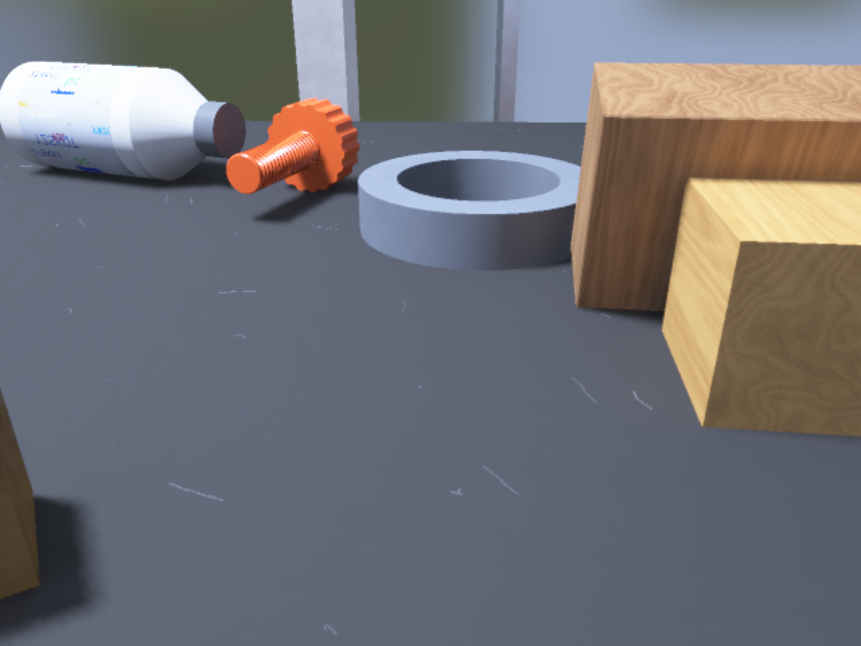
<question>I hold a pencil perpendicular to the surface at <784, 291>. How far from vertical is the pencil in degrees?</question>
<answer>About 90°</answer>
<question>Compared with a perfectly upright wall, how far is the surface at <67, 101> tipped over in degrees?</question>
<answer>About 29°</answer>
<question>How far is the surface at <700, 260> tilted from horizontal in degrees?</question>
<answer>About 90°</answer>
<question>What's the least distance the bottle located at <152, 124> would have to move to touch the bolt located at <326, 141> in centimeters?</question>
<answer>About 2.1 cm</answer>
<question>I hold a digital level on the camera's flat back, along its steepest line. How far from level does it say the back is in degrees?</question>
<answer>About 64°</answer>
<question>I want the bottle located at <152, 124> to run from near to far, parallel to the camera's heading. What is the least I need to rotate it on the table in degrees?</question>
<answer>About 69°</answer>
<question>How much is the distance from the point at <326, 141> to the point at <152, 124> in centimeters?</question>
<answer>About 9.4 cm</answer>
